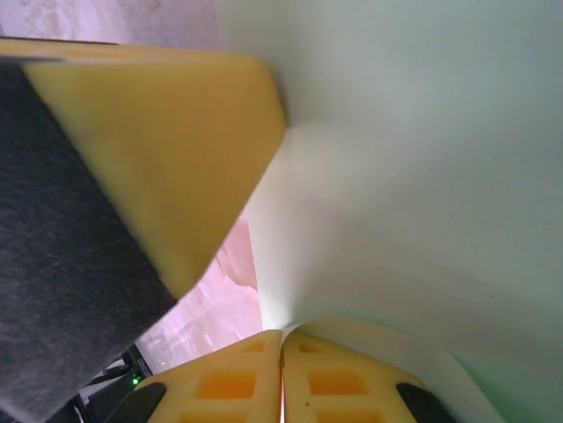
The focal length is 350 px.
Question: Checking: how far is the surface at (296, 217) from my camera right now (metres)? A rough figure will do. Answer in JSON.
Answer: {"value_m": 0.08}

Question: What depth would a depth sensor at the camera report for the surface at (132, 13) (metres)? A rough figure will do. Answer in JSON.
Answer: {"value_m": 0.11}

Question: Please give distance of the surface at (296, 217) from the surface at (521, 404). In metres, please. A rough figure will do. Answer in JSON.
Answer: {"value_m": 0.05}

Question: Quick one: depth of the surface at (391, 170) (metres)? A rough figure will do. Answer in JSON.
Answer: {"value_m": 0.05}

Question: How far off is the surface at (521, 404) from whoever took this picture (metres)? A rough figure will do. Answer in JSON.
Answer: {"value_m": 0.05}

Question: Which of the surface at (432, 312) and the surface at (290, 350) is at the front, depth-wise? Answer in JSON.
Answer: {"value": "surface at (432, 312)"}

